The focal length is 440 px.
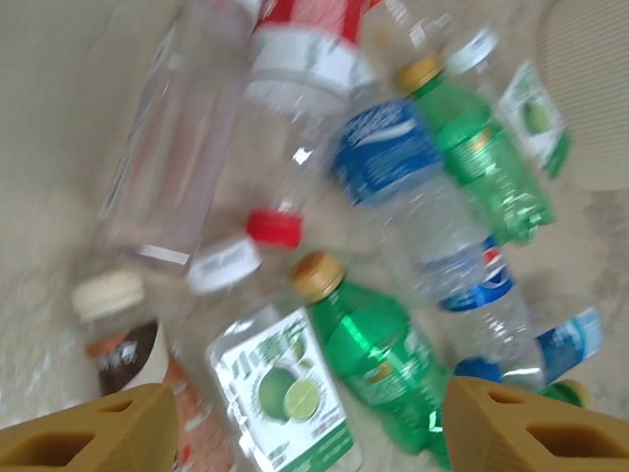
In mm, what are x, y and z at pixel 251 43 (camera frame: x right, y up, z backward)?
(-34, 104, -236)

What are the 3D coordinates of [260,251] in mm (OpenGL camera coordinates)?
(-34, -10, -276)

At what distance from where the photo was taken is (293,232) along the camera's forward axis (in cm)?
24.8

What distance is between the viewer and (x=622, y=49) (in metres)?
0.38

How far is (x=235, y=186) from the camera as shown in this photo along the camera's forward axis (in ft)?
0.89

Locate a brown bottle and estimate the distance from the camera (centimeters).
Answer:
[132, 332], 20.4 centimeters

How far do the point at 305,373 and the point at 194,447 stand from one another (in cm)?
7.0

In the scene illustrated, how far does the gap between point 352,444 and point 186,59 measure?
22.8 cm

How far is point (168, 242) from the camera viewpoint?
190 mm

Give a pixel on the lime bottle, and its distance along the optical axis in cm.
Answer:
(285, 405), 23.7 cm

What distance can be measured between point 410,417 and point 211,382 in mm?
126

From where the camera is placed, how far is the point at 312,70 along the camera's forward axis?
0.752 ft

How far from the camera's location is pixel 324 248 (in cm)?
30.3

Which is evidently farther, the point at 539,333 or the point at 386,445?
the point at 539,333

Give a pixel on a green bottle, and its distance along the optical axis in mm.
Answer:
(381, 360), 254 mm

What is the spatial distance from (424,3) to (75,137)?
0.29 metres

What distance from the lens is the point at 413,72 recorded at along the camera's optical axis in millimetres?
318

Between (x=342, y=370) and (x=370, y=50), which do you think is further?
(x=370, y=50)

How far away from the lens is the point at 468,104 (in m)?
0.32

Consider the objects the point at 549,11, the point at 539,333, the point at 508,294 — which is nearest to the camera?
the point at 508,294
